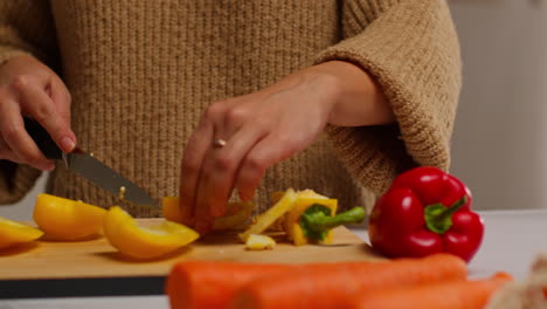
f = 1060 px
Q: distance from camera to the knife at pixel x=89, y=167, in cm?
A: 89.7 centimetres
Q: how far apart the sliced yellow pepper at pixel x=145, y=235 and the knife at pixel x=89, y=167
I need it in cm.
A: 15.4 centimetres
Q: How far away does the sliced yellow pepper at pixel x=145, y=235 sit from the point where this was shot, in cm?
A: 76.6 centimetres
